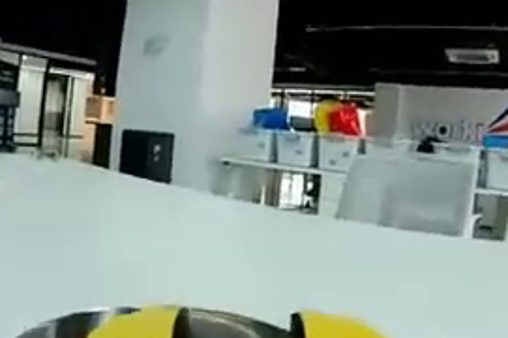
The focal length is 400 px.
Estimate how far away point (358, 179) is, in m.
1.303
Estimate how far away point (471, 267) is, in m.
0.627
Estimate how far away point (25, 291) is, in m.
0.403
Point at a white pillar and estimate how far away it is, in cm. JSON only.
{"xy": [203, 6], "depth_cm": 307.2}
